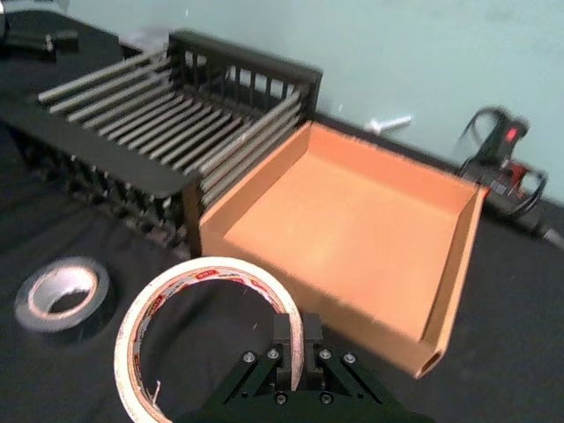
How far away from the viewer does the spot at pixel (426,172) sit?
~14.4 inches.
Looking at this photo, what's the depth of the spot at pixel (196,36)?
~17.6 inches.
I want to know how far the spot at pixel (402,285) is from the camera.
~11.8 inches.
